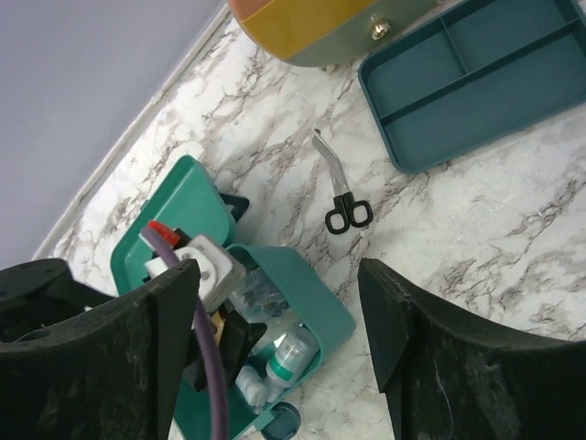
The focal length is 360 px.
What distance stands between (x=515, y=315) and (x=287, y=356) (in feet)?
0.856

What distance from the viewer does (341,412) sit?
0.458 m

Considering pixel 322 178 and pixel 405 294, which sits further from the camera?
pixel 322 178

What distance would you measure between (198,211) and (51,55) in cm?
30.2

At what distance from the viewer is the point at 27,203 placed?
2.208 feet

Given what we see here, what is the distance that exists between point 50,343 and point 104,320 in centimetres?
1.7

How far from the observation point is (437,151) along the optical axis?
418 millimetres

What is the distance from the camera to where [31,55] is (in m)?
0.481

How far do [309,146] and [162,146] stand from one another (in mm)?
280

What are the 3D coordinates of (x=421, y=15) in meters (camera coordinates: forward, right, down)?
(0.413, 0.147, -0.239)

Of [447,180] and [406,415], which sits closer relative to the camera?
[406,415]

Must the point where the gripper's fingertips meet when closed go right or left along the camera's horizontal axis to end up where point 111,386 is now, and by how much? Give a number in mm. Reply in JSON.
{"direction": "left", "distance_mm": 32}

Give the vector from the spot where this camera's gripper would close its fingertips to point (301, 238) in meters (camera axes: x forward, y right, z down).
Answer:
(0.344, 0.016, 0.005)

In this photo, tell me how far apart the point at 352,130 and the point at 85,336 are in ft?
1.431

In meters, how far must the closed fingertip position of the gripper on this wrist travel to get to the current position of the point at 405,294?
0.061

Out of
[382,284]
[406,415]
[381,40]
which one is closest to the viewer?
[406,415]

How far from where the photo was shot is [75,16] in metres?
0.473

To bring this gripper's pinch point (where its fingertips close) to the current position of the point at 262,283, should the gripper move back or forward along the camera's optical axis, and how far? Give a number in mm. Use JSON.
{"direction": "forward", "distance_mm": 275}

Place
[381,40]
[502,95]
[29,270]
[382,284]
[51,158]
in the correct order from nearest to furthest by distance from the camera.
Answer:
1. [382,284]
2. [29,270]
3. [502,95]
4. [381,40]
5. [51,158]

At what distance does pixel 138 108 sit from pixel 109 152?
0.350ft

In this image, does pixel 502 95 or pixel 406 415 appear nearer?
pixel 406 415

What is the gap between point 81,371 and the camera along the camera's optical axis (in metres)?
0.065

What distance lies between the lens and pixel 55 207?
722mm

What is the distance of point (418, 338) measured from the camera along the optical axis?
83 mm

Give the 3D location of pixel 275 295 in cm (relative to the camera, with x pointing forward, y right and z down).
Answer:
(41.7, -2.3, 8.5)

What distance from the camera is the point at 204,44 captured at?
0.592m

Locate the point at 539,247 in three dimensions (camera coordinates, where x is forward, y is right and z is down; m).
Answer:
(0.371, 0.255, 0.026)
